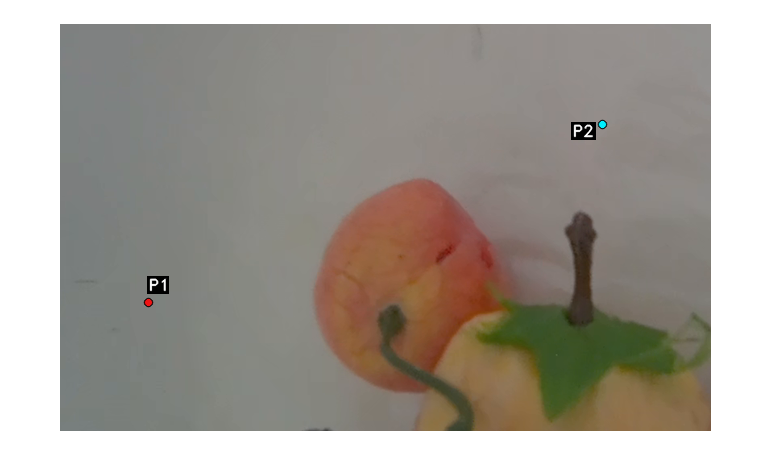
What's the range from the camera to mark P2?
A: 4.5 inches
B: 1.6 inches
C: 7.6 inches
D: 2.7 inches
A
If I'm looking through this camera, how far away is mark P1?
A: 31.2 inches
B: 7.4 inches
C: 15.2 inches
B
